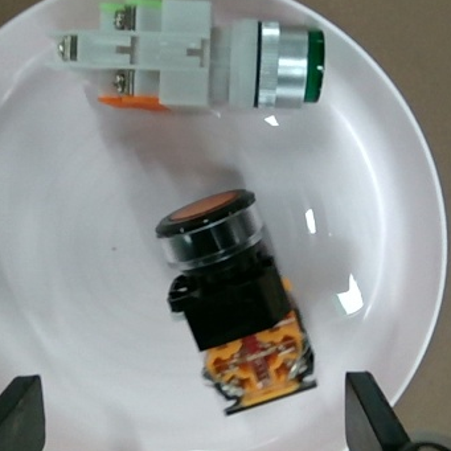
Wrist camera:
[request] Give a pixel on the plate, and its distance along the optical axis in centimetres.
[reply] [13, 259], 19.1 centimeters
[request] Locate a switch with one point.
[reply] [197, 57]
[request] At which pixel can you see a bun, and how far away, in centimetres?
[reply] bun not visible
